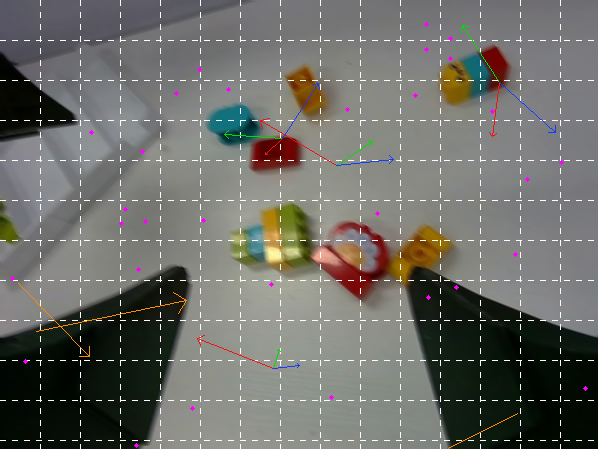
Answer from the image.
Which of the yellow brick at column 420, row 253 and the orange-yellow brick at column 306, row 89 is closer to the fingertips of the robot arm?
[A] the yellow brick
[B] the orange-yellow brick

[A] the yellow brick

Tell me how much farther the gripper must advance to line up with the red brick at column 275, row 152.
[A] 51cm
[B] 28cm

[B] 28cm

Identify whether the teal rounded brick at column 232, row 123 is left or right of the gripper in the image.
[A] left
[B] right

[A] left

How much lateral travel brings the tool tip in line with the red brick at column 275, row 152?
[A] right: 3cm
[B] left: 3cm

[B] left: 3cm

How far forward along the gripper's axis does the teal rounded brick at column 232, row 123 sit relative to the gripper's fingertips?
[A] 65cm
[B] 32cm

[B] 32cm

